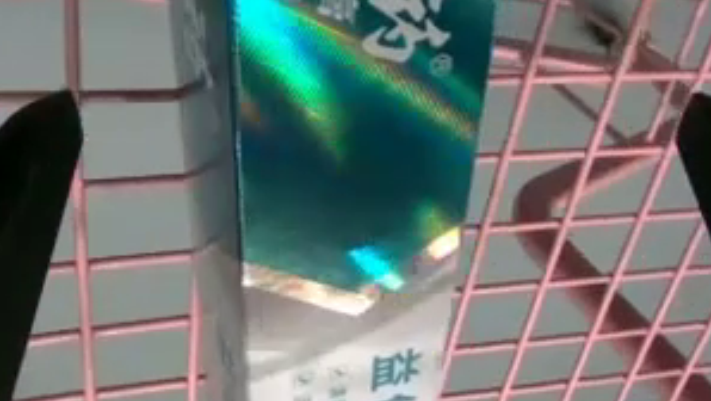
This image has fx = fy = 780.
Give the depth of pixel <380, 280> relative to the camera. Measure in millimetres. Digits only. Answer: 132
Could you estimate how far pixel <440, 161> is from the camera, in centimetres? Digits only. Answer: 12.1
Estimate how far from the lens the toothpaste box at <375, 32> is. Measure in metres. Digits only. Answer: 0.104
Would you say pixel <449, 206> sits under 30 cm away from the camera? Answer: Yes
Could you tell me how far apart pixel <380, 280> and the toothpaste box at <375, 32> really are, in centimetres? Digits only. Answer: 4.6
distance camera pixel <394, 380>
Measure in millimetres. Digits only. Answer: 151
